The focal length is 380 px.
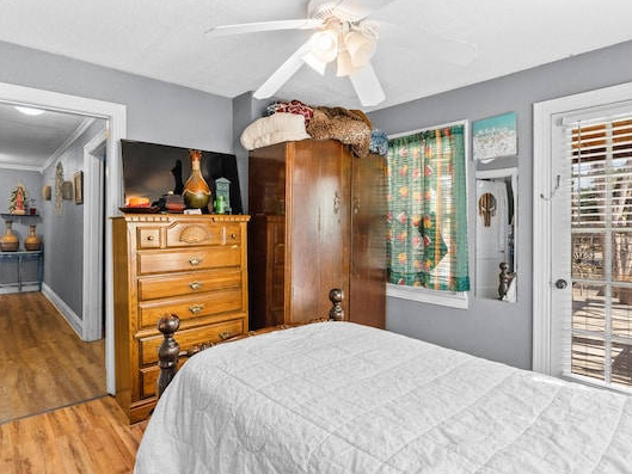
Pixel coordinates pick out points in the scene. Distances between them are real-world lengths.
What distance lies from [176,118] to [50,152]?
4002mm

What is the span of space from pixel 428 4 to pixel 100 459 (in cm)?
298

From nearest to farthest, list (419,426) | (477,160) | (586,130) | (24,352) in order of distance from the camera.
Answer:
(419,426)
(586,130)
(477,160)
(24,352)

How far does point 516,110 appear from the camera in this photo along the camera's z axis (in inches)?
111

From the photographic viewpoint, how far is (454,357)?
160 centimetres

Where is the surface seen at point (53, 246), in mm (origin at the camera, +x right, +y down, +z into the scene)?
(-4188, 154, 5986)

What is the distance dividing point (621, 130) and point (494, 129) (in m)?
0.75

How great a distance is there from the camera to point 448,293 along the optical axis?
10.5ft

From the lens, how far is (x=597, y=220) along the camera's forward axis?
2482 mm

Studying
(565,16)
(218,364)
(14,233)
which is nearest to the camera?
(218,364)

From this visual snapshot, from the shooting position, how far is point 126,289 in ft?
8.03

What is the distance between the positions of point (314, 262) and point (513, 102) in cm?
186

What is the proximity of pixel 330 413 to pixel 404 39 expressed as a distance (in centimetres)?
152

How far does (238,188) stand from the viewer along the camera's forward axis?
3319 mm

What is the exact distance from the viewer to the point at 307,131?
2.95 meters

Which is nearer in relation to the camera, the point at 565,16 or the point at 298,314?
the point at 565,16

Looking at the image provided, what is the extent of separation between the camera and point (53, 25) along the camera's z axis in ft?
7.01

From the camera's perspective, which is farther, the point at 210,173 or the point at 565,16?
the point at 210,173

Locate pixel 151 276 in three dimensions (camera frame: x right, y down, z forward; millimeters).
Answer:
(-1087, 260, 2494)

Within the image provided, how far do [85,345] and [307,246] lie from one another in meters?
2.83

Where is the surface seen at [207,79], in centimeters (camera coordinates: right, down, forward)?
(-84, -121, 295)

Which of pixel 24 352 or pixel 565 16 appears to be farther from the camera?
pixel 24 352

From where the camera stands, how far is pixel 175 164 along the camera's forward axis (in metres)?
3.00
